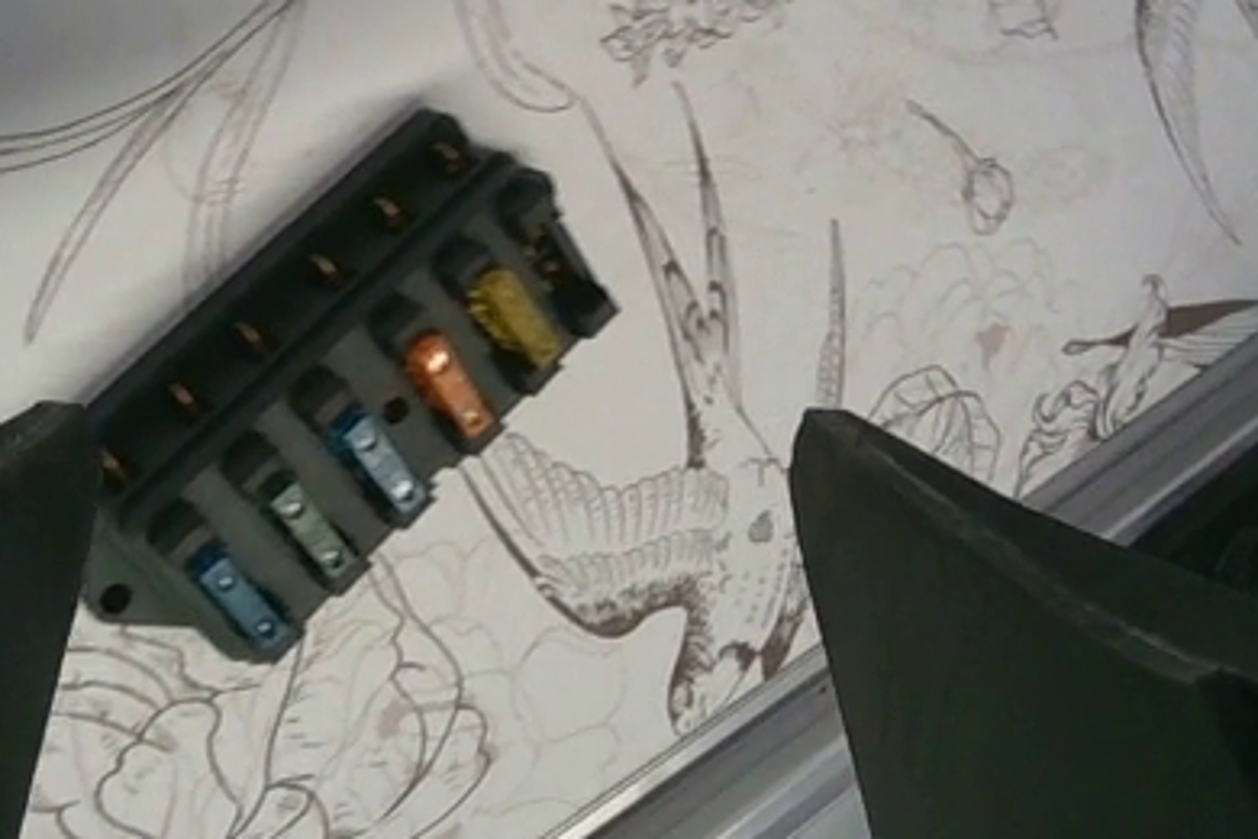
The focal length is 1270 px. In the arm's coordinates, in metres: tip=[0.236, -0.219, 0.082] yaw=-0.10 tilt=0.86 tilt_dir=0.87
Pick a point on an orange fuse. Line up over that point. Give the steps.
Orange fuse: at (437, 369)
Going straight down, the gripper lands at: (171, 312)
Offset right in the picture ≈ 0.033 m
Offset up in the picture ≈ -0.008 m
Picture right, in the arm's axes = (cos(yaw), sin(yaw)) = (cos(-0.10), sin(-0.10)) = (0.995, -0.100)
Picture up, in the arm's axes = (-sin(yaw), cos(yaw)) = (0.100, 0.995)
Move = offset right × picture right + offset up × picture up = 0.033 × (0.995, -0.100) + (-0.008) × (0.100, 0.995) = (0.032, -0.011) m
Target = tip + move = (0.236, -0.219) + (0.032, -0.011) = (0.268, -0.230) m
Length of the move = √(0.032² + (-0.011)²) = 0.034 m
Lined up to begin with (within 0.02 m)? 0.034 ≥ 0.02, so no
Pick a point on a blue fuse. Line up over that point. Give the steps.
Blue fuse: at (214, 572)
Going straight down, the gripper lands at: (171, 312)
Offset right in the picture ≈ -0.007 m, after correcting for the viewing angle (in raw pixels, the point is right of the landing spot)
Offset up in the picture ≈ -0.032 m
Picture right, in the arm's axes = (cos(yaw), sin(yaw)) = (cos(-0.10), sin(-0.10)) = (0.995, -0.100)
Picture up, in the arm's axes = (-sin(yaw), cos(yaw)) = (0.100, 0.995)
Move = offset right × picture right + offset up × picture up = -0.007 × (0.995, -0.100) + (-0.032) × (0.100, 0.995) = (-0.010, -0.031) m
Target = tip + move = (0.236, -0.219) + (-0.010, -0.031) = (0.226, -0.250) m
Length of the move = √((-0.010)² + (-0.031)²) = 0.033 m
Lined up to begin with (within 0.02 m)? 0.033 ≥ 0.02, so no
